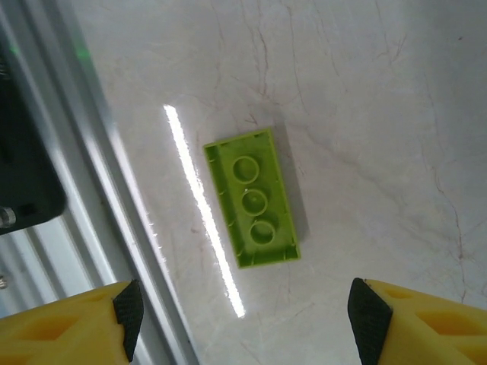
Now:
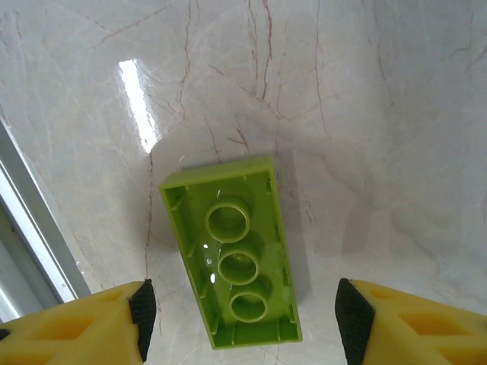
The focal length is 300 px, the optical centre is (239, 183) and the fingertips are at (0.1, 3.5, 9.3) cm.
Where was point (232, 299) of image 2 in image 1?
[250, 228]
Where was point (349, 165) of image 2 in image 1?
[324, 132]
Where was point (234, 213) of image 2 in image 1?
[249, 165]
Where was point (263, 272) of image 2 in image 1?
[270, 208]
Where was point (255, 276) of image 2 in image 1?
[264, 208]
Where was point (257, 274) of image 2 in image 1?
[266, 207]
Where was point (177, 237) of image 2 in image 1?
[213, 181]
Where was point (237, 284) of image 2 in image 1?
[253, 215]
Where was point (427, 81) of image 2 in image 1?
[365, 74]
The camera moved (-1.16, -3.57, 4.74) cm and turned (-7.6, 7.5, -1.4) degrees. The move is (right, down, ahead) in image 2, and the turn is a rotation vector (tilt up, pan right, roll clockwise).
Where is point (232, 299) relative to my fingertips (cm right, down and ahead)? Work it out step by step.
In image 1: (250, 228)
Lens distortion: small
Without the rotation = (250, 228) rotated by (7.6, -7.5, 1.4) degrees = (210, 188)
Parallax in y = 188 - 299 = -111 px
Pixels from centre = 188 - 183 = 5 px
Depth = (focal length × move down - pixels from centre × move ahead) / parallax = (300 × (-3.57) - 5 × 4.74) / (-111) = (-1071 - 23.7) / (-111) = -1094.7 / (-111) = 9.9 cm
Right of the camera = (x - centre x) × depth / focal length = (232 - 239) × 9.9 / 300 = -0.2 cm
Down from the camera = (y - centre y) × depth / focal length = (299 - 183) × 9.9 / 300 = 3.8 cm
From the fingertips = (right, down, depth) - fingertips = (-0.2, 3.8, 9.9) - (0.1, 3.5, 9.3) = (-0.3, 0.3, 0.6) cm
Would closing now pinch that exact spot? yes
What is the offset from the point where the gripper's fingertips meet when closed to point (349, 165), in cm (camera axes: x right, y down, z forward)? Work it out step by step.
In image 1: (324, 132)
Lens distortion: small
Without the rotation = (324, 132) rotated by (7.6, -7.5, 1.4) degrees = (286, 94)
Parallax in y = 94 - 165 = -71 px
Pixels from centre = 94 - 183 = -89 px
Depth = (focal length × move down - pixels from centre × move ahead) / parallax = (300 × (-3.57) - (-89) × 4.74) / (-71) = (-1071 - (-421.86)) / (-71) = -649.14 / (-71) = 9.1 cm
Right of the camera = (x - centre x) × depth / focal length = (349 - 239) × 9.1 / 300 = 3.3 cm
Down from the camera = (y - centre y) × depth / focal length = (165 - 183) × 9.1 / 300 = -0.5 cm
From the fingertips = (right, down, depth) - fingertips = (3.3, -0.5, 9.1) - (0.1, 3.5, 9.3) = (3.2, -4.0, -0.2) cm
Would closing now pinch that exact spot? no
